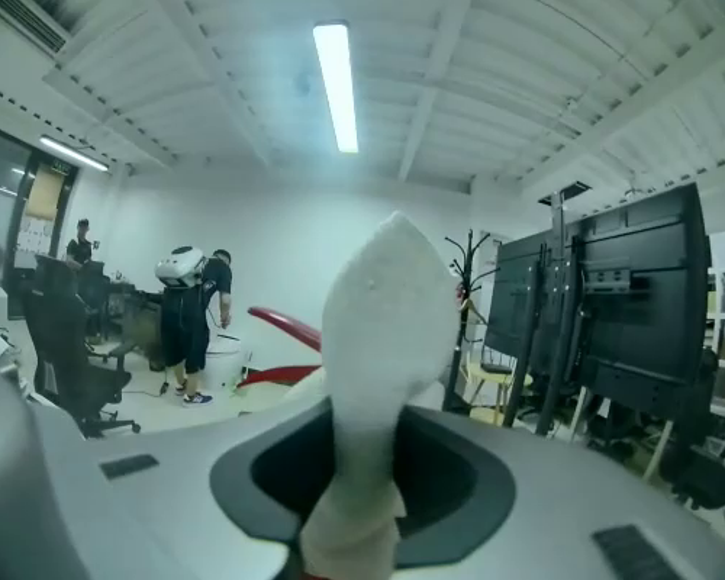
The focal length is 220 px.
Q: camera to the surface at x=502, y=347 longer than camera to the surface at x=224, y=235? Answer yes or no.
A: No
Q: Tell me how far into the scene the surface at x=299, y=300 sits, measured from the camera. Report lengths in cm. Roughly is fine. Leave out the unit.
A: 248
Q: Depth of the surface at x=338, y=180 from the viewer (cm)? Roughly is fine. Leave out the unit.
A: 252
